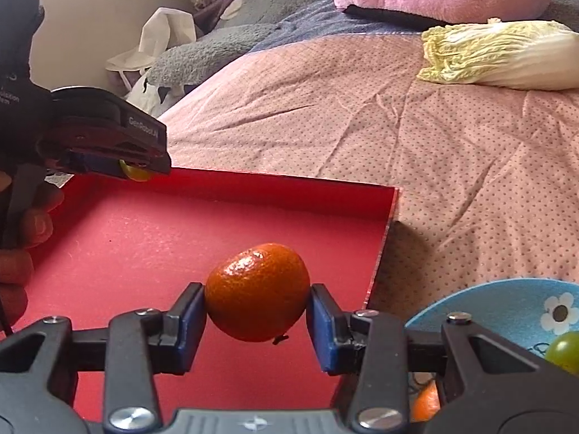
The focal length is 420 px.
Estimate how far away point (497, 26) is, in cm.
38.7
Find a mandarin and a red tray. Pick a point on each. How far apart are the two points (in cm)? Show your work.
Mandarin: at (256, 295), depth ~ 12.3 cm
Red tray: at (128, 245), depth ~ 36.6 cm
Difference across the image ~ 11.7 cm
Depth difference = 36.6 - 12.3 = 24.3 cm
Straight-line distance = sqrt(difference across the image**2 + depth difference**2) = sqrt(11.7**2 + 24.3**2) = 27.0 cm
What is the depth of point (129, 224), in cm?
38.8
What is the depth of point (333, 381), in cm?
22.4
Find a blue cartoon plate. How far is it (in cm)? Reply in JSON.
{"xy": [530, 310], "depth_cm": 21.2}
